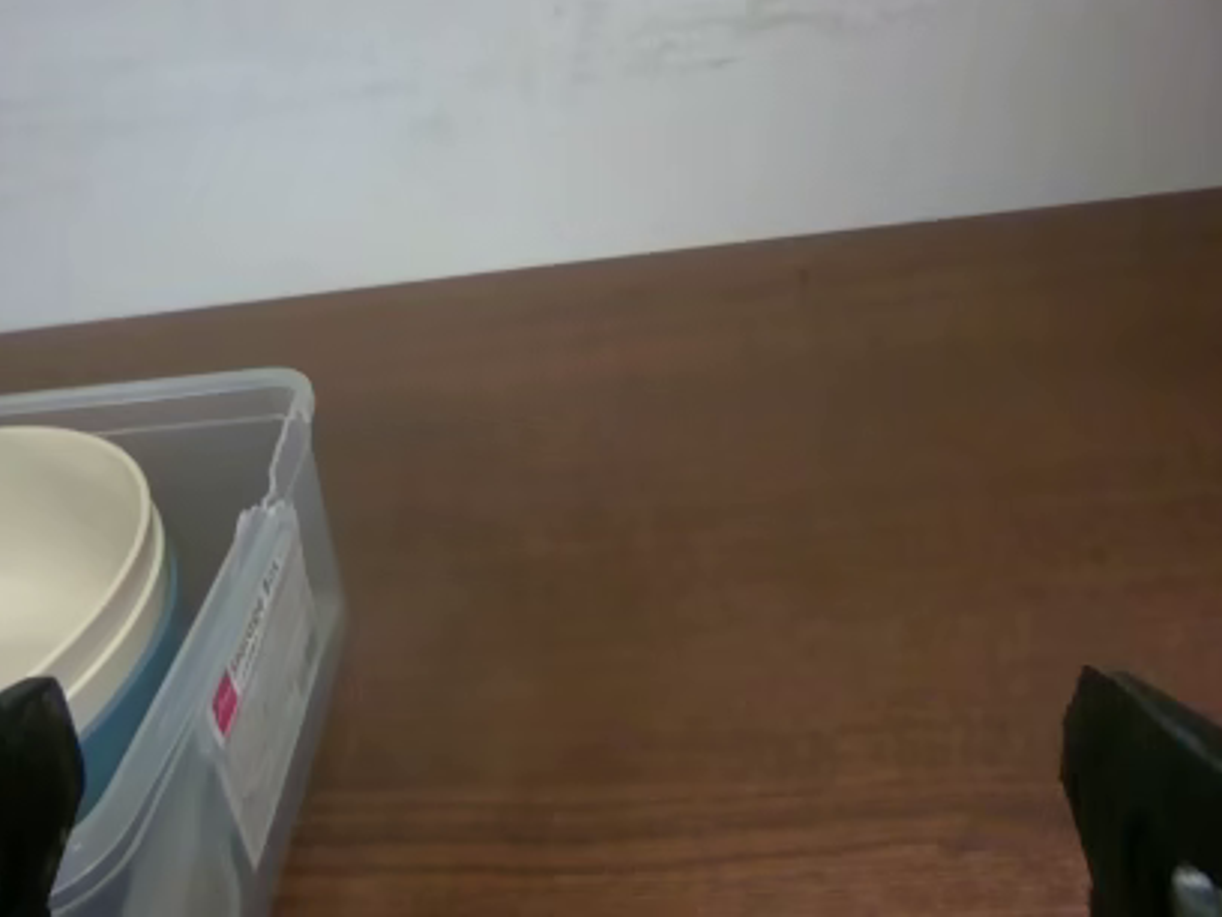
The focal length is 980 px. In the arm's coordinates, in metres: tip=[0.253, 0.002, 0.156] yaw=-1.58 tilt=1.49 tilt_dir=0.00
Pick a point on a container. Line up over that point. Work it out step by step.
Container: pixel (178, 846)
Where the gripper would land: below the picture
Gap right in the picture ≈ -0.096 m
Gap up in the picture ≈ 0.069 m
Picture right, in the arm's axes = (cos(yaw), sin(yaw)) = (cos(-1.58), sin(-1.58)) = (-0.009, -1.000)
Picture up, in the arm's axes = (-sin(yaw), cos(yaw)) = (1.000, -0.009)
Move = gap right * picture right + gap up * picture up = -0.096 * (-0.009, -1.000) + 0.069 * (1.000, -0.009) = (0.070, 0.095) m
New position = tip + move = (0.253, 0.002) + (0.070, 0.095) = (0.323, 0.097) m
Length of the move = sqrt(0.070^2 + 0.095^2) = 0.118 m
Lined up already (within 0.02 m)? 0.118 >= 0.02, so no
